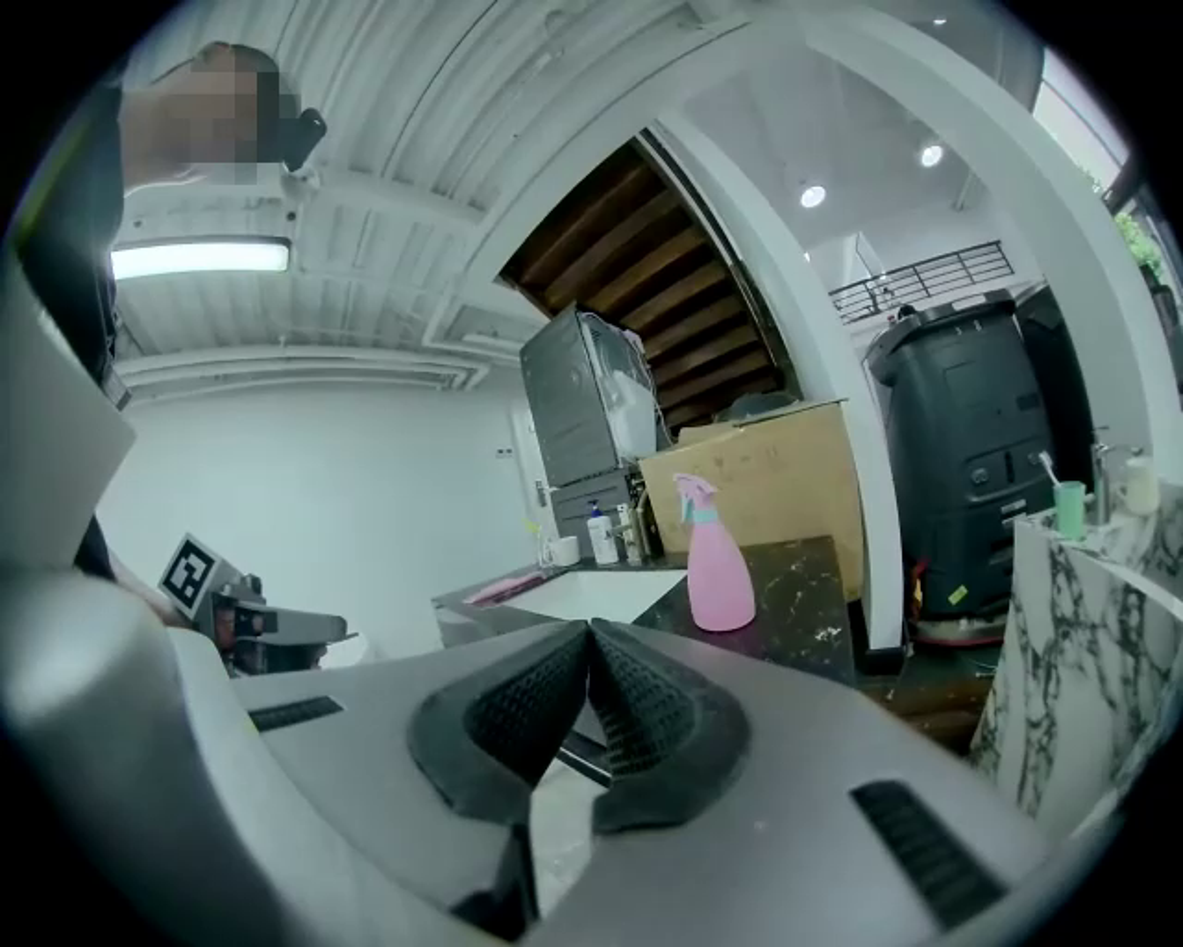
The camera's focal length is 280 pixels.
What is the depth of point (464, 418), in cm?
269.7
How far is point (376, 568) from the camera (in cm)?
187.8
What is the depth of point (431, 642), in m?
2.02
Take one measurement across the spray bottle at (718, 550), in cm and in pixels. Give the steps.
Physical span: about 6.3 cm
Opposite edges: (689, 554), (739, 548)
Span in the image = sqrt((739 - 689)^2 + (554 - 548)^2) = 50 px
